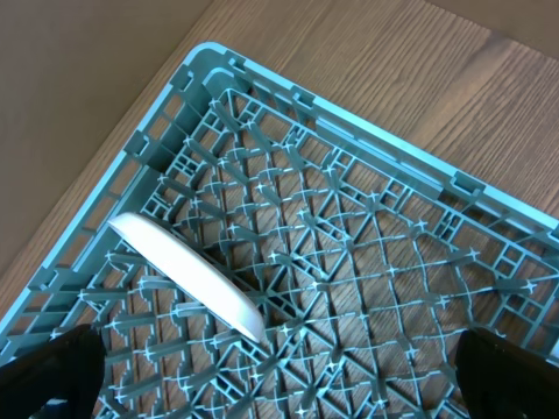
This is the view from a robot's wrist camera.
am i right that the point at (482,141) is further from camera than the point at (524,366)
yep
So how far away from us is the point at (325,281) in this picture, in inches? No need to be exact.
18 inches
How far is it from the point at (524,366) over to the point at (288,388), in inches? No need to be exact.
16 inches
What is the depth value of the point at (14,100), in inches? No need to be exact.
17 inches
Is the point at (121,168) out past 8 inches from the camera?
yep
